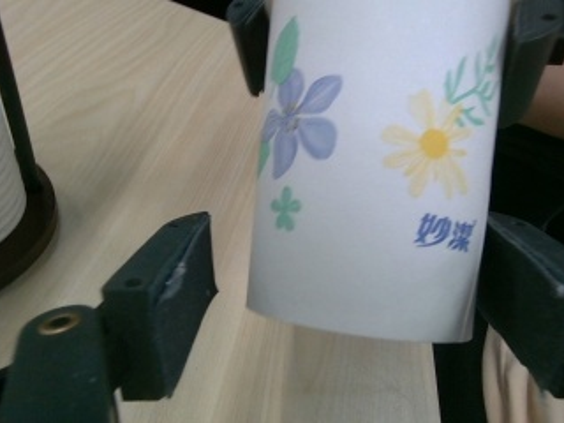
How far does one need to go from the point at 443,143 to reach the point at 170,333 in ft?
0.225

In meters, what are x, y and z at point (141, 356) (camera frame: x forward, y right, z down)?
(0.068, -0.024, 0.025)

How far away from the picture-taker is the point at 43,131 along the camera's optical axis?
0.244 metres

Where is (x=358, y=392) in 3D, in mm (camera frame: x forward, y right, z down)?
(183, 37, 88)

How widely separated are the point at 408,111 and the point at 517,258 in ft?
0.124

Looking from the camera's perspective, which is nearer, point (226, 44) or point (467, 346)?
point (467, 346)

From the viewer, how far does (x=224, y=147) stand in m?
0.285

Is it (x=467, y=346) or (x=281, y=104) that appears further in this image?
(x=467, y=346)

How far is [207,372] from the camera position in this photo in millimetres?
171

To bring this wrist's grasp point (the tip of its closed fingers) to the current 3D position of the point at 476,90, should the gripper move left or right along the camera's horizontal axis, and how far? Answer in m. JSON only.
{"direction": "right", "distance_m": 0.027}

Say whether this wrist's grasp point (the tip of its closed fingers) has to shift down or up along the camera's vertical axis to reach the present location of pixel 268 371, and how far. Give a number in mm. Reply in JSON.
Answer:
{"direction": "down", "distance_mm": 68}

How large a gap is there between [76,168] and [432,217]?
0.215 meters

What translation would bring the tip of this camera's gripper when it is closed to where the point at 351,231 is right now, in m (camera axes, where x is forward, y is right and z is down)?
(-0.029, -0.002, -0.002)

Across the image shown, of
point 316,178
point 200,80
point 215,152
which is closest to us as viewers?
point 316,178

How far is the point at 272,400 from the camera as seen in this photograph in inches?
6.68

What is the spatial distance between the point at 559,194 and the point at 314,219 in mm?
398

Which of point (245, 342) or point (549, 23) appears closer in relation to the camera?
point (549, 23)

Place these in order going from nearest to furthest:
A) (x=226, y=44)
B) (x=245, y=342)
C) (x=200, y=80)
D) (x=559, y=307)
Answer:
1. (x=559, y=307)
2. (x=245, y=342)
3. (x=200, y=80)
4. (x=226, y=44)

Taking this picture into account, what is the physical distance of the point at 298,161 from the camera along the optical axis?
0.087 metres

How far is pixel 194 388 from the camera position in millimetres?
165

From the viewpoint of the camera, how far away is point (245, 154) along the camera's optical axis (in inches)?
11.25

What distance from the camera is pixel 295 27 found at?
0.088 meters

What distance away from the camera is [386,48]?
0.262 ft

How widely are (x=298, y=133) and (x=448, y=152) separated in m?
0.034

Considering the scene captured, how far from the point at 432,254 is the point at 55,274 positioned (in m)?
0.173

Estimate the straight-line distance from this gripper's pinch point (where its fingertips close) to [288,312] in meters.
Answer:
0.032

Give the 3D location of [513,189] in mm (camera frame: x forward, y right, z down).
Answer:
(386, 244, -23)
